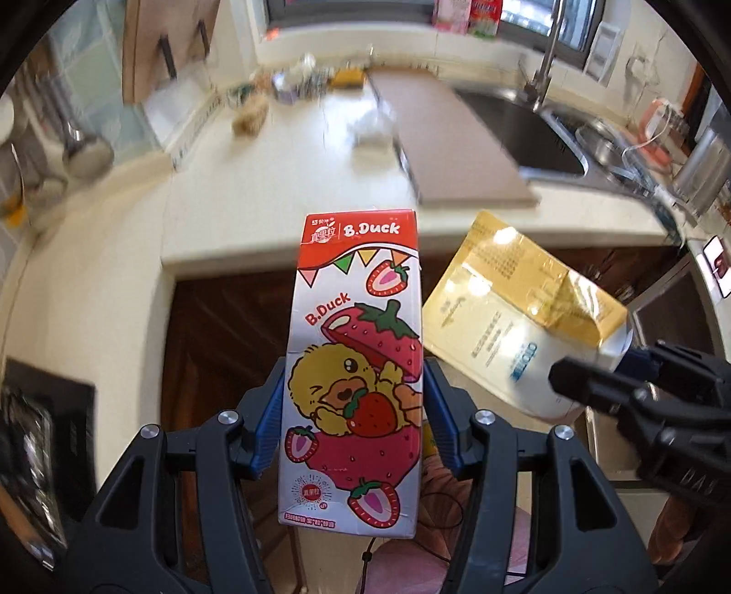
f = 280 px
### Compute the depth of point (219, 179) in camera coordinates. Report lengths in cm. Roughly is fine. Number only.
37

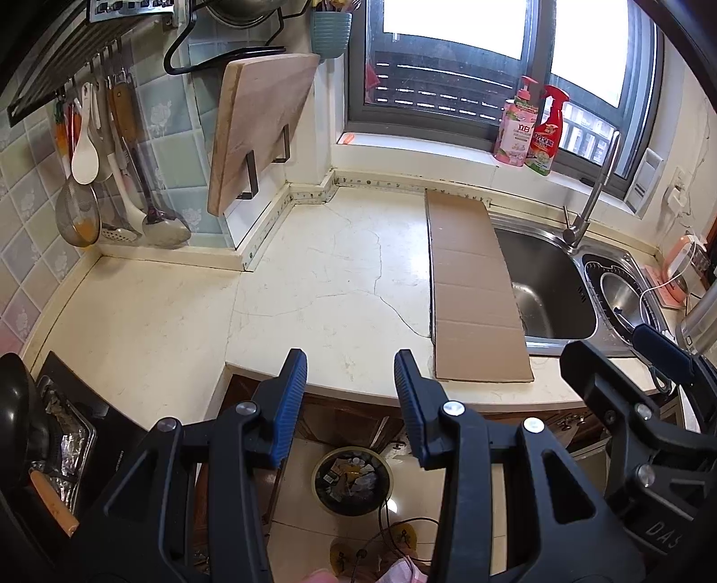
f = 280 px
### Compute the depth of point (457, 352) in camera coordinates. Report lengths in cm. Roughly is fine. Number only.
42

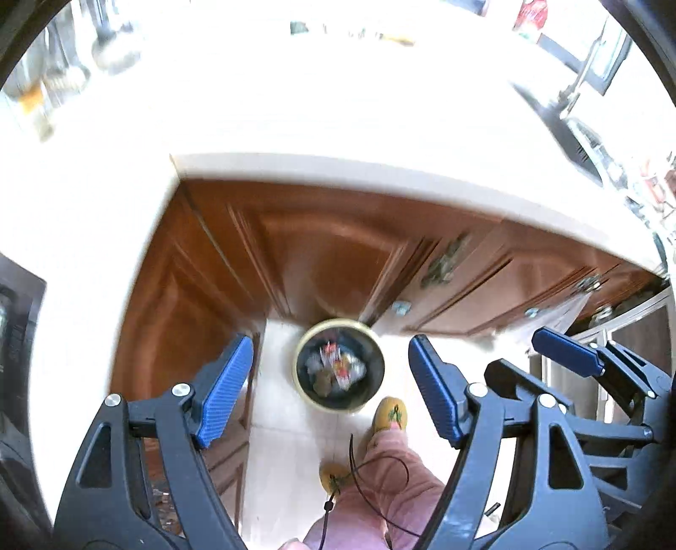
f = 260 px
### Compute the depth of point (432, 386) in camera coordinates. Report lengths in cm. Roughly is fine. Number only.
9

